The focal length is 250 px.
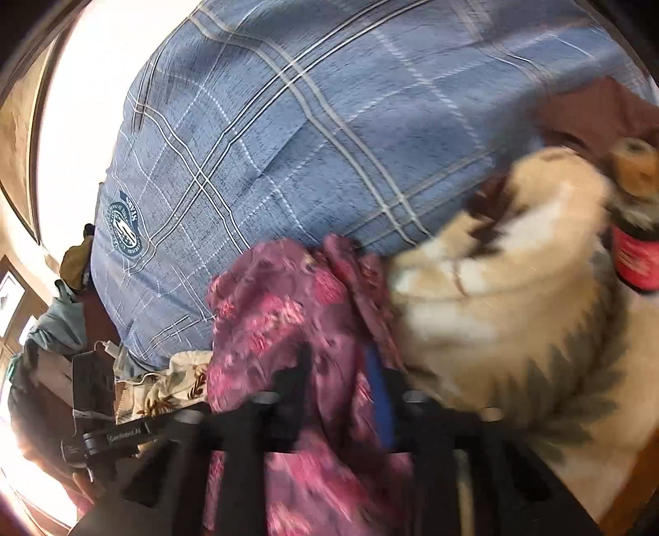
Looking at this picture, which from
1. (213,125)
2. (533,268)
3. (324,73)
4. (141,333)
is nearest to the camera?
(533,268)

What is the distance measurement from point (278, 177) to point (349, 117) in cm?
8.2

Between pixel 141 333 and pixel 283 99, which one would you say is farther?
pixel 141 333

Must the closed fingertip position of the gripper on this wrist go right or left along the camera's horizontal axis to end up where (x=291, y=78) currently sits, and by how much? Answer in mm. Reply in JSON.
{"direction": "left", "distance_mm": 35}

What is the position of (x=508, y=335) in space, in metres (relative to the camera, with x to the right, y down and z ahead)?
(0.100, 0.031, 0.117)

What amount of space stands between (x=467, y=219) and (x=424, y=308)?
2.63 inches

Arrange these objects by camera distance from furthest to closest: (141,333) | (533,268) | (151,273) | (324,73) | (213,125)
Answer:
(141,333)
(151,273)
(213,125)
(324,73)
(533,268)

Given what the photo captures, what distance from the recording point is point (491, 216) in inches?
5.30

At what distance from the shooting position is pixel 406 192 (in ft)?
0.595

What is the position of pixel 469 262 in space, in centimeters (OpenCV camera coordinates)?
(8.4, -1.2, 14.0)

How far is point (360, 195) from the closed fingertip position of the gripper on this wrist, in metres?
0.127

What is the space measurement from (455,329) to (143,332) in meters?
0.652

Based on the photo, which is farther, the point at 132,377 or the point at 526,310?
the point at 132,377

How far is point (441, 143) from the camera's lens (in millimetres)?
153

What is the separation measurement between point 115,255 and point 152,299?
140mm

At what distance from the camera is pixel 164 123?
0.211m

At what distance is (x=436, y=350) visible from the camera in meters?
0.148

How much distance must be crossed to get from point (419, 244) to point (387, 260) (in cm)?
3.0

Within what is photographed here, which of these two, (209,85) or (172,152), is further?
(172,152)

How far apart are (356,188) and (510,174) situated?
119mm

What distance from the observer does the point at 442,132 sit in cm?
14.8

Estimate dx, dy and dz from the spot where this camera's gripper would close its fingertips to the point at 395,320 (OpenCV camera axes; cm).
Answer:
(4.4, -0.8, 4.8)

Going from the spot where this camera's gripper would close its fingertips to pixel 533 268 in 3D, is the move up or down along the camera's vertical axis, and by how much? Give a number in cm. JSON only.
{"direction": "up", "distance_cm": 4.4}

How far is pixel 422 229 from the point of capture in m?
0.189

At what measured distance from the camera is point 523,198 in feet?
0.386

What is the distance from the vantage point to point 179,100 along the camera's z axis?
0.624 ft

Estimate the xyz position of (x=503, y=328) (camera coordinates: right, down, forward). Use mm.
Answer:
(98, 27, 120)
